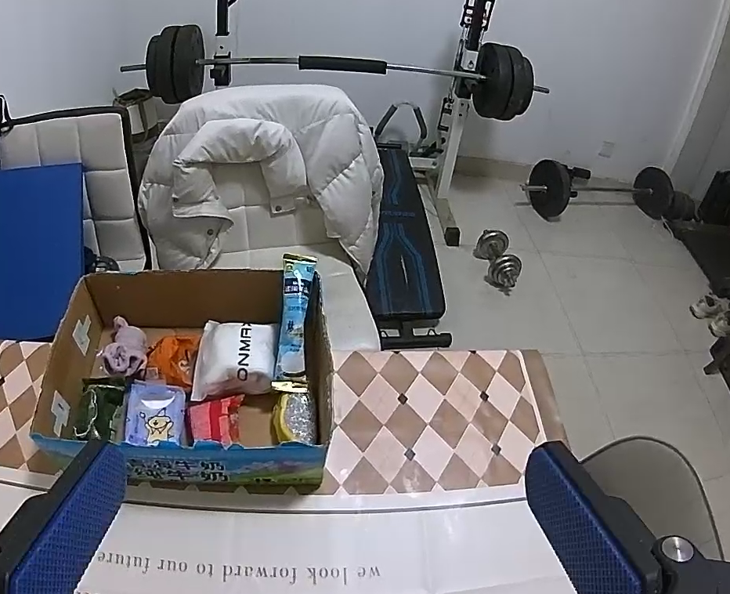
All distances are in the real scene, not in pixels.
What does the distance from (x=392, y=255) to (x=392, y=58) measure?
3.065 ft

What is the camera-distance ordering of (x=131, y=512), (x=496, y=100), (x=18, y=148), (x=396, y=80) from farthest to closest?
(x=396, y=80), (x=496, y=100), (x=18, y=148), (x=131, y=512)

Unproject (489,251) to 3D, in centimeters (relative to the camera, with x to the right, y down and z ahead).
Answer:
(50.6, -18.3, 191.8)

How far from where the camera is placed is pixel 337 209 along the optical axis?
3.714 ft

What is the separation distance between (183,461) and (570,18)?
231.6 centimetres

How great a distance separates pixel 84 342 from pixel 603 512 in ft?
2.103

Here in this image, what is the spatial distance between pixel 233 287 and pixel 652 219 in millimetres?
2645

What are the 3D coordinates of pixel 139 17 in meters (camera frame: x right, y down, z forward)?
(-0.920, -1.187, 1.621)

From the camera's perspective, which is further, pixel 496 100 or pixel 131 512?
pixel 496 100

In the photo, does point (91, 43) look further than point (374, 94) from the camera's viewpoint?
No

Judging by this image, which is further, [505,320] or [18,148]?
[505,320]

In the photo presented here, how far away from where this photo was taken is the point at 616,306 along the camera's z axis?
6.109 feet

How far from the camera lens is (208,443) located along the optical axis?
1.406 feet

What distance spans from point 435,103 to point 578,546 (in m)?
2.229

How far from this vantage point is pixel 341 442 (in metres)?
0.575

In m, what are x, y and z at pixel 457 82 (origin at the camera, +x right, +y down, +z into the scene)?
(0.378, -0.850, 1.771)

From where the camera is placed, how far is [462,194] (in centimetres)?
226.4

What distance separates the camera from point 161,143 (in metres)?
0.986

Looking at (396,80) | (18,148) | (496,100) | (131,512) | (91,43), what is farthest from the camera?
(396,80)

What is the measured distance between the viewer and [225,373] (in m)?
0.549

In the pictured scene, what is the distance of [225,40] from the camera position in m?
1.576

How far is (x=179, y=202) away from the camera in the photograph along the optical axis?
1031 mm

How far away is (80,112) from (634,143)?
2647 mm
